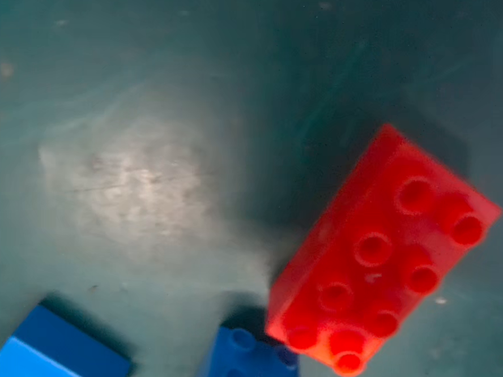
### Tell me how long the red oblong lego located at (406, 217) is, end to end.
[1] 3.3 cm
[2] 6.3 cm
[2] 6.3 cm

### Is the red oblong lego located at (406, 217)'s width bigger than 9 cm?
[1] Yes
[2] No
[2] No

